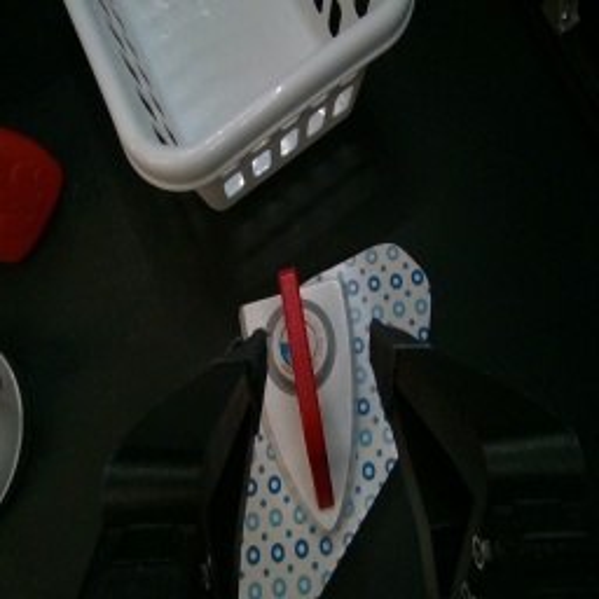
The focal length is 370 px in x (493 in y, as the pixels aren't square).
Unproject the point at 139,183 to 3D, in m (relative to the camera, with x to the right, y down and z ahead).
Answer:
(-0.131, -0.069, 0.294)

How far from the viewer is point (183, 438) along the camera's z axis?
79 mm

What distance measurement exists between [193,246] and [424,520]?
22.8 centimetres

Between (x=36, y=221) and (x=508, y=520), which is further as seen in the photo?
(x=36, y=221)

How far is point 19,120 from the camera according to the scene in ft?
1.03

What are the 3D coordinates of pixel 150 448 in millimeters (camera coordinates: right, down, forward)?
(-31, 24, 76)

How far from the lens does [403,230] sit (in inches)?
11.08

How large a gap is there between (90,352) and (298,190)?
0.18 meters

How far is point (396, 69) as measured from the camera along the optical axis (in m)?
0.31

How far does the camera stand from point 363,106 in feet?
0.99

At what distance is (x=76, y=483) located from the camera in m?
0.26

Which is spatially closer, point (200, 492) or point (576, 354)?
point (200, 492)

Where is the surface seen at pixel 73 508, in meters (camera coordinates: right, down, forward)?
(-0.158, 0.110, 0.252)

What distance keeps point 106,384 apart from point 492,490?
26.6 cm

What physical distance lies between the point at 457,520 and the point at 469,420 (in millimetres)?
37

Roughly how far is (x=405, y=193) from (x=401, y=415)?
0.644 feet

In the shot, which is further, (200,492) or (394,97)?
(394,97)

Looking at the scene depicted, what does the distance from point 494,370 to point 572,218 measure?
115 mm

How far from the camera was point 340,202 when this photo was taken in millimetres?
287

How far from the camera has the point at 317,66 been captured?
21.1 centimetres

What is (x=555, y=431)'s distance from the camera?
75mm
